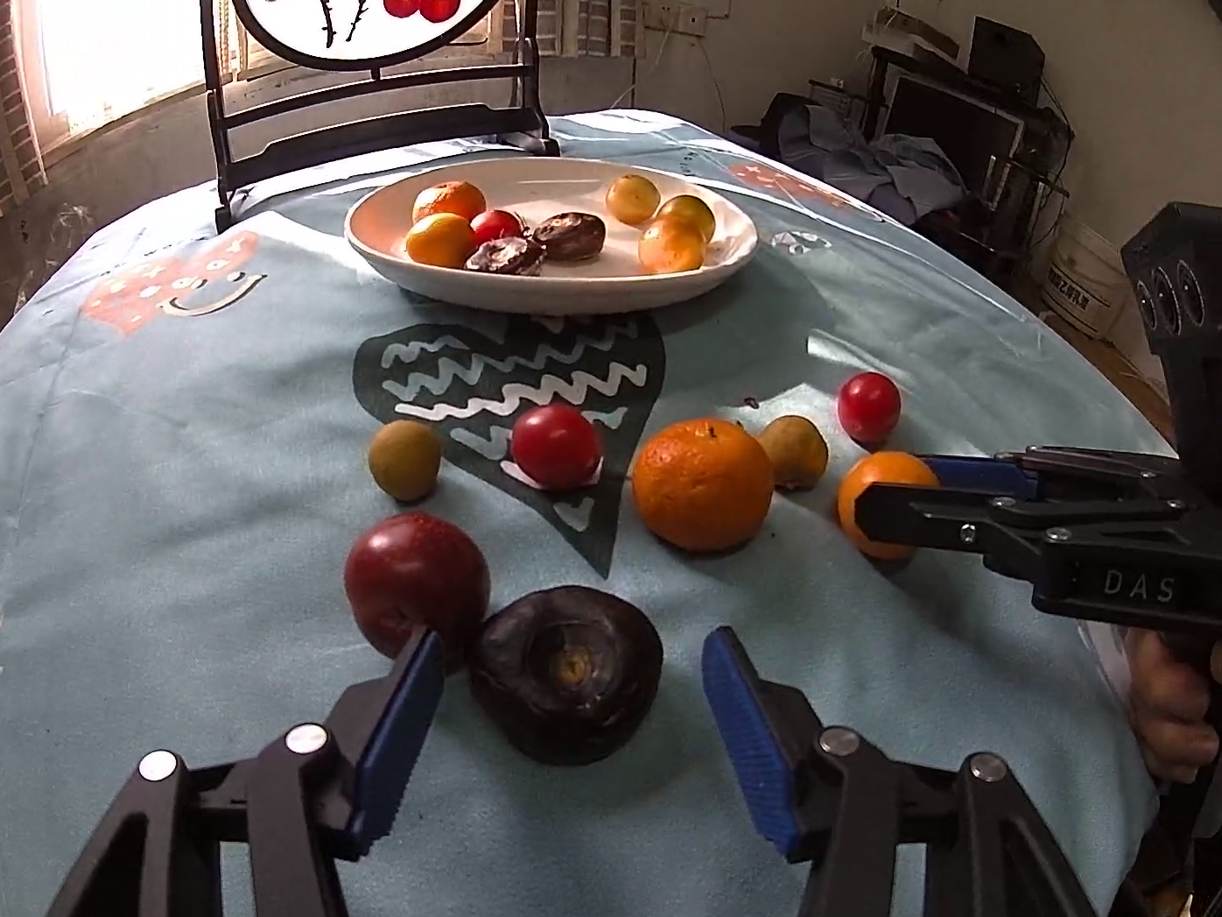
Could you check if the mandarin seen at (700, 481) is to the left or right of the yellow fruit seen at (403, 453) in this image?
right
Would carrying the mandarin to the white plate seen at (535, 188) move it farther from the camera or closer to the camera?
farther
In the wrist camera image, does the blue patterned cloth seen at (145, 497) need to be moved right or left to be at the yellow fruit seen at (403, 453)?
right
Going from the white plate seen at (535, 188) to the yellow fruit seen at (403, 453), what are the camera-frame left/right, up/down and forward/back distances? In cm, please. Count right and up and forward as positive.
-2.5, -23.4, -21.2
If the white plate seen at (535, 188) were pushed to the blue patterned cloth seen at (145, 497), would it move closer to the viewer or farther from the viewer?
closer
